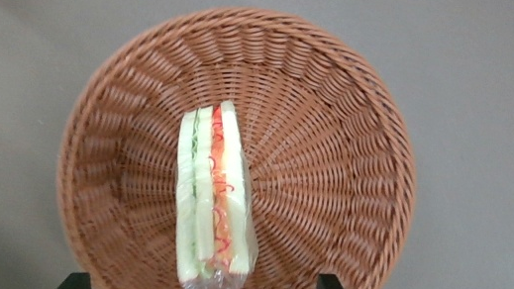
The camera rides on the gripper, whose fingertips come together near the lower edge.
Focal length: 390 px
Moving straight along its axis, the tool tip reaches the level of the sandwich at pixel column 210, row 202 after 106 mm.
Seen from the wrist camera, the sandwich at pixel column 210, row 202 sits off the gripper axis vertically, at 3 mm up.
